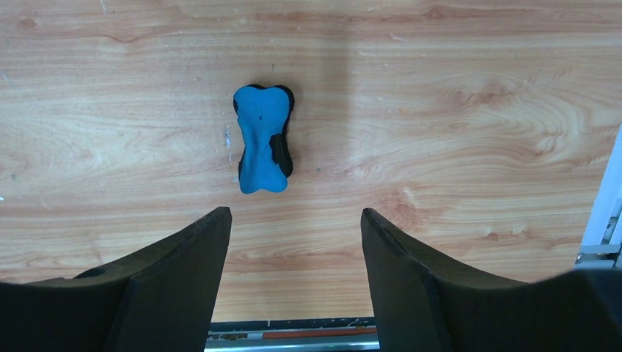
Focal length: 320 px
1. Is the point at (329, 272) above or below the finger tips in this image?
below
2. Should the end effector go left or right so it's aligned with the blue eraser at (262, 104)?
left
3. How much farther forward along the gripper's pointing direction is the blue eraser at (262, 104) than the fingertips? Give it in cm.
8.4 centimeters
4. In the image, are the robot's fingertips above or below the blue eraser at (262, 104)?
below
